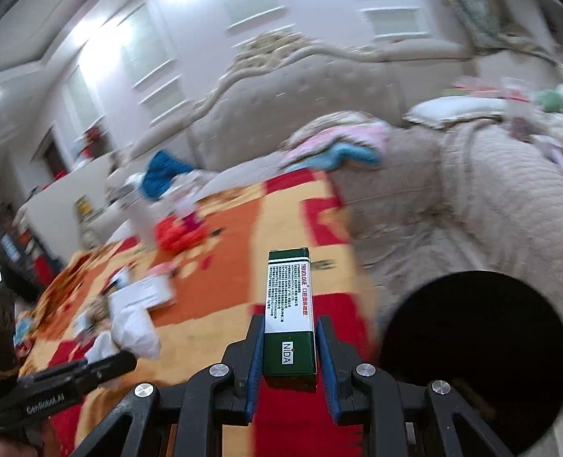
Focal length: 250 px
Camera-to-point (153, 356) range in metres? Answer in JSON.
Answer:
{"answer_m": 0.16}
How much distance separates the camera from point (329, 335) in metres? Answer in JSON.
Answer:
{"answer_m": 0.10}
how far apart point (153, 356) and point (401, 68)
(in metres) Answer in JSON.
Answer:
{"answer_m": 1.91}
How far is it from point (89, 247) over to point (314, 172) in metres? Answer in JSON.
Answer:
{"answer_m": 1.91}
Tell me the distance from the viewpoint to point (402, 71). (in metres) Answer in JSON.
Answer:
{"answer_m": 1.32}
So how far away from us is point (279, 119) in this picture in metres? Answer in JSON.
Answer:
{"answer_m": 1.53}
What depth does the camera see point (401, 68) at in metres? Answer in JSON.
Answer:
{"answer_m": 1.32}
